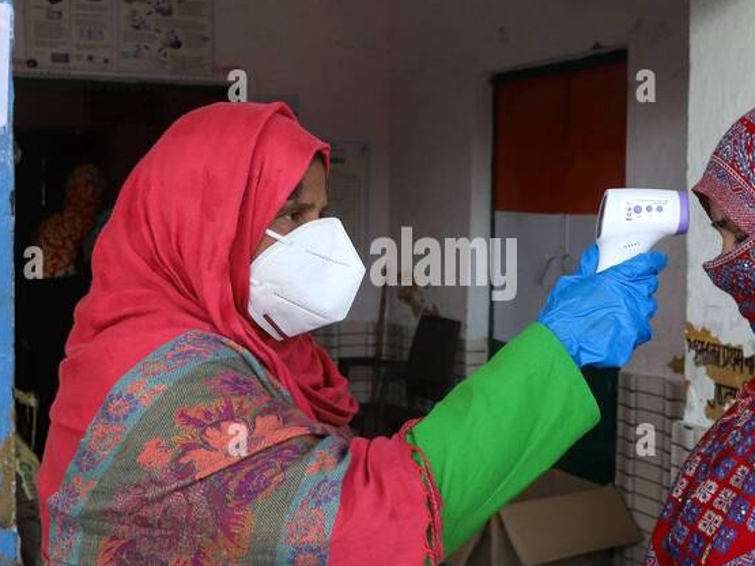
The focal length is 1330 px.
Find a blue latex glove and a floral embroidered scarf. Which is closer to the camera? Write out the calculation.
Blue latex glove: at (604, 308), depth ≈ 155.1 cm
Floral embroidered scarf: at (236, 442), depth ≈ 135.8 cm
Comparison: 135.8 < 155.1
Answer: floral embroidered scarf
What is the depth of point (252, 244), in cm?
149.5
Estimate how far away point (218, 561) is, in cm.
136.3
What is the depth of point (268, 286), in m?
1.52
